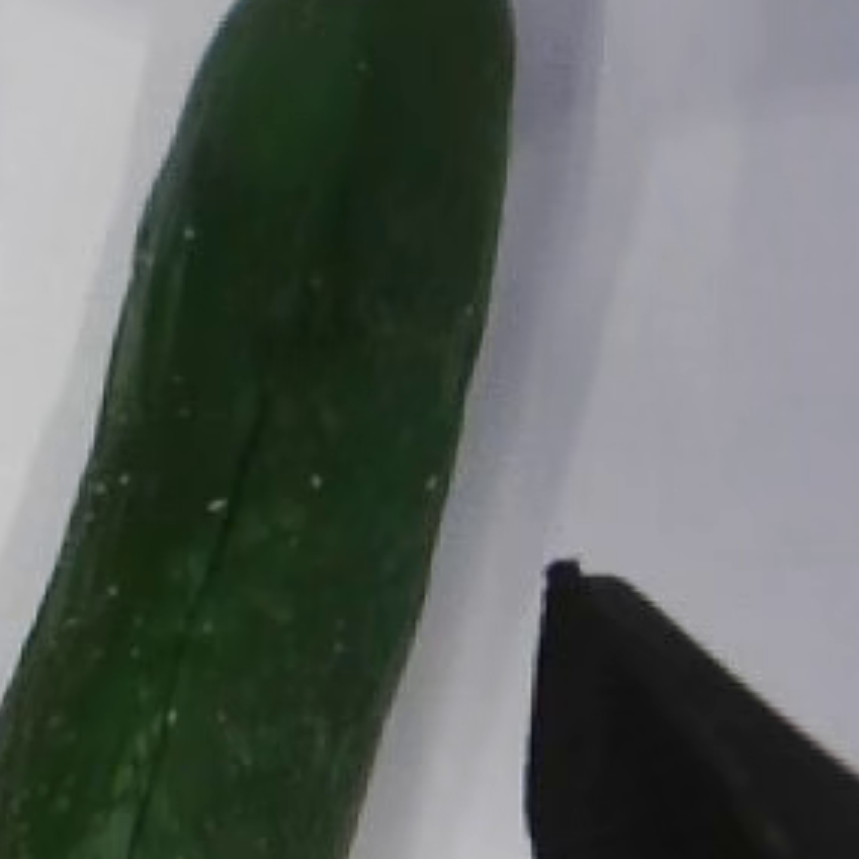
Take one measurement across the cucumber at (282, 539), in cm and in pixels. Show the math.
Real size: about 3.8 cm
Endpoints: (82, 481), (426, 581)
Size in pixels = sqrt((426 - 82)^2 + (581 - 481)^2) = 358 px
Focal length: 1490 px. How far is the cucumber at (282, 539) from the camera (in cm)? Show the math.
Distance = focal length * real size / size in pixels = 1490 * 3.8 / 358 = 15.8 cm
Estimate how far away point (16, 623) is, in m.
0.19
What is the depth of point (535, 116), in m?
0.18
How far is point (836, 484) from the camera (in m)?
0.18
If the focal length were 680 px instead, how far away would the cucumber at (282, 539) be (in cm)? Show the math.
Distance = focal length * real size / size in pixels = 680 * 3.8 / 358 = 7.2 cm
